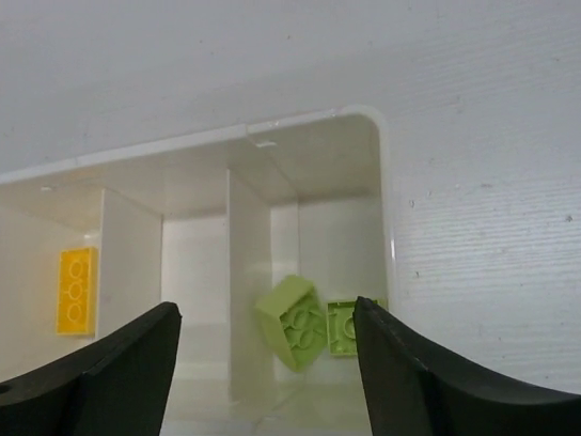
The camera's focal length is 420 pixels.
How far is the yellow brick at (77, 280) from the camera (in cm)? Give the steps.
True span ≈ 6.3 cm
Edge pixels: (75, 335), (79, 249)
Span in the image = √((79 - 75)² + (335 - 249)²) = 86 px
Depth = focal length × true span / span in the image = 420 × 6.3 / 86 = 30.8 cm
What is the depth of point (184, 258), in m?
0.31
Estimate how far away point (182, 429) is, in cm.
19.0
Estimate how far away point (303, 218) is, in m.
0.28
